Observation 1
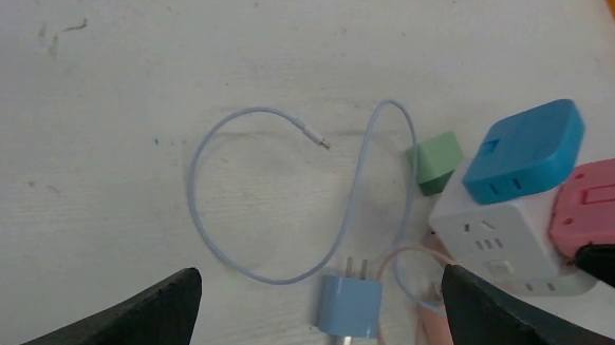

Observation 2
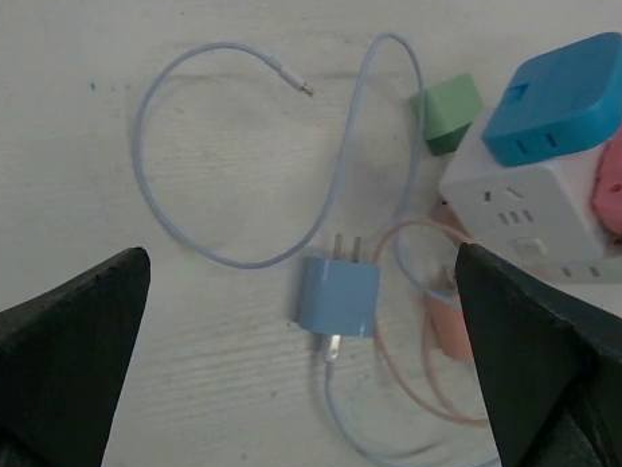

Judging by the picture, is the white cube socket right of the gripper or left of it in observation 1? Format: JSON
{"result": "right"}
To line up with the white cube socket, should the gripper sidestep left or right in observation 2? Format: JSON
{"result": "right"}
